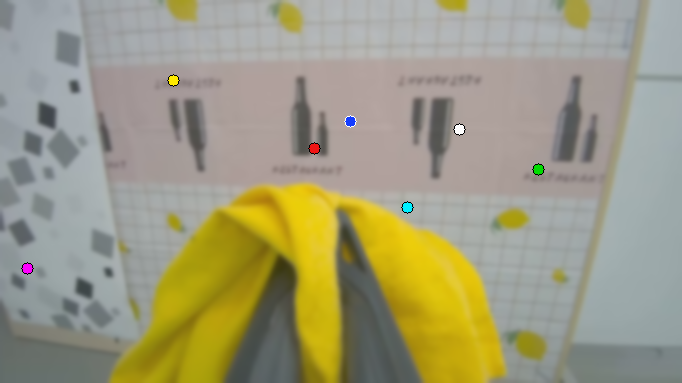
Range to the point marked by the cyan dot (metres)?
0.812
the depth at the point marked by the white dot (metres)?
0.761
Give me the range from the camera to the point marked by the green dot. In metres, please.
0.776
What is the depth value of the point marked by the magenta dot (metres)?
0.933
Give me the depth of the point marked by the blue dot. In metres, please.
0.763
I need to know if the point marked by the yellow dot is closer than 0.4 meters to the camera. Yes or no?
No
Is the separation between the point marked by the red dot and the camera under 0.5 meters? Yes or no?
No
